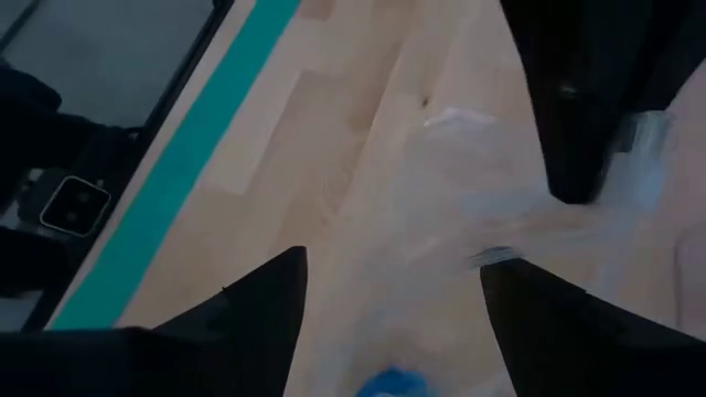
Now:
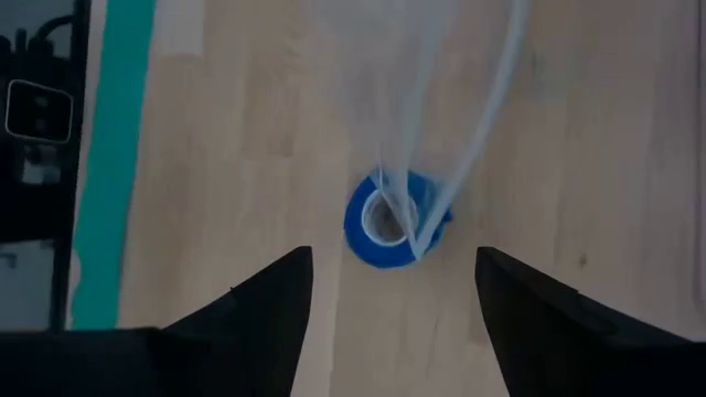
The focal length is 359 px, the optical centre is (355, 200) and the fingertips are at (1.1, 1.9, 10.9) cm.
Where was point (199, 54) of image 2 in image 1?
[240, 192]
